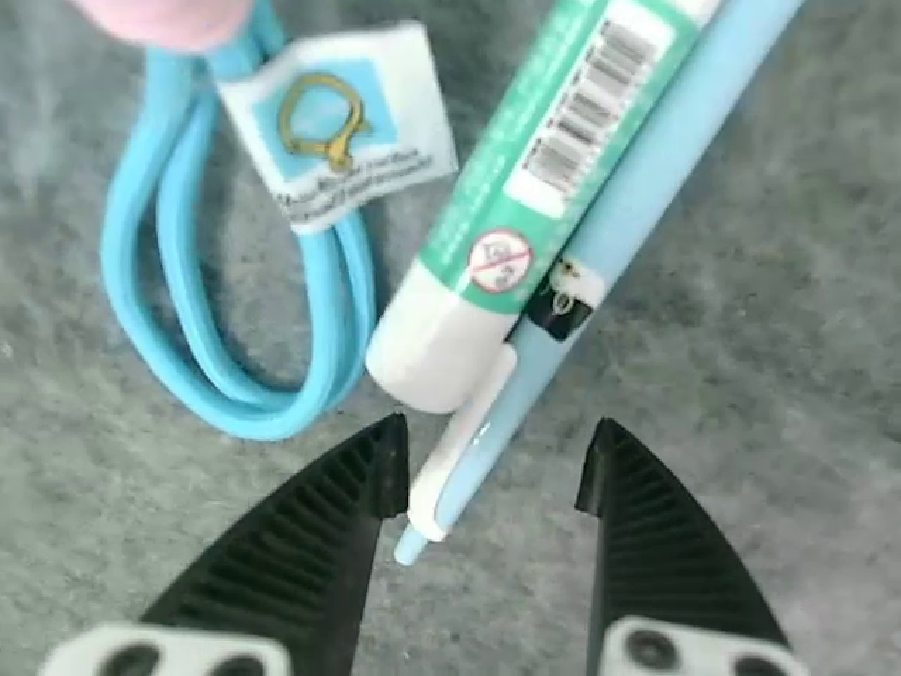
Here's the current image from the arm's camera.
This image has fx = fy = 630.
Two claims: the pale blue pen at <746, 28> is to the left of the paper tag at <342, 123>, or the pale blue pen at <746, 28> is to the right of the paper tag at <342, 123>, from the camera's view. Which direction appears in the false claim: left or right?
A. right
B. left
B. left
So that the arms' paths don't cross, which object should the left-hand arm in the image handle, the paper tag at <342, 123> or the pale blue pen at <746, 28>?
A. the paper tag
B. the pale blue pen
A. the paper tag
